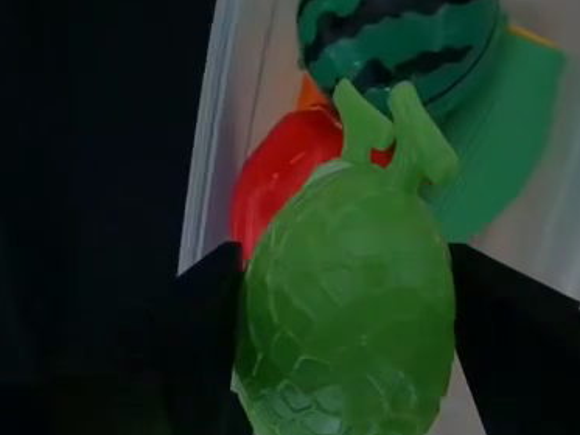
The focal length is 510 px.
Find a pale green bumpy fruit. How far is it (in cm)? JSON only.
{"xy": [345, 334], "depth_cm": 7.9}
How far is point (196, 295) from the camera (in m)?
0.078
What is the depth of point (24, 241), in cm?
28.8
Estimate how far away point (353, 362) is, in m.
0.080
